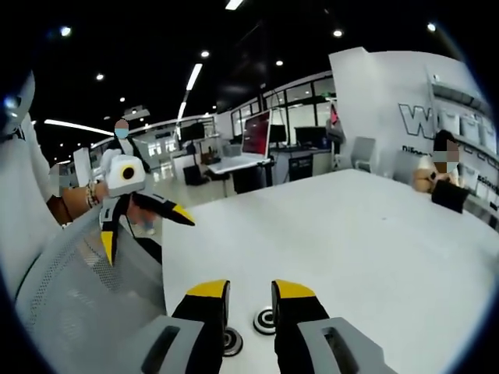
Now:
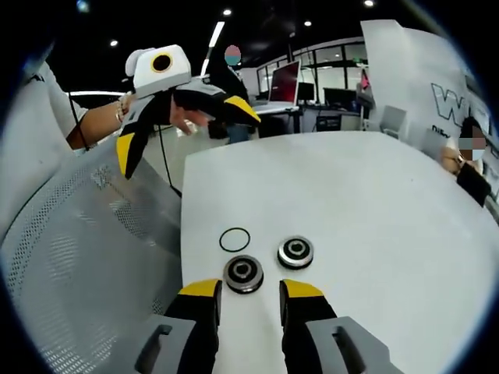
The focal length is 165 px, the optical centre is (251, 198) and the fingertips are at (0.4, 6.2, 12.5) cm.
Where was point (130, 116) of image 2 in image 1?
[105, 213]
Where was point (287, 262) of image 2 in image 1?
[262, 331]
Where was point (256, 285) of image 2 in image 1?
[238, 349]
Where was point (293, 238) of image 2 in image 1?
[265, 309]
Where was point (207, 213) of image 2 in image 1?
[190, 277]
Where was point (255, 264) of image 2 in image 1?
[234, 334]
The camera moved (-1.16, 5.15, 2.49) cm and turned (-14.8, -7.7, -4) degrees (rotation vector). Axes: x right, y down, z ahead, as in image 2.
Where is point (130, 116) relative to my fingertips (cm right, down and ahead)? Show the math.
Same point in image 1: (105, 213)
Lens distortion: too large to triangulate
Depth ≈ 13.4 cm
Right of the camera ≈ -13.9 cm
Down from the camera ≈ -9.5 cm
From the fingertips = (right, down, depth) - fingertips = (-13.9, -9.5, 13.4) - (0.4, 6.2, 12.5) = (-14.3, -15.7, 0.9) cm
Would closing now pinch that exact spot? no
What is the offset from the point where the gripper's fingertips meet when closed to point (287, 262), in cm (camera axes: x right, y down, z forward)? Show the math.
Same point in image 1: (262, 331)
Lens distortion: too large to triangulate
Depth ≈ 17.0 cm
Right of the camera ≈ 4.0 cm
Down from the camera ≈ 7.1 cm
From the fingertips = (right, down, depth) - fingertips = (4.0, 7.1, 17.0) - (0.4, 6.2, 12.5) = (3.6, 0.9, 4.5) cm
Would closing now pinch that exact spot? no
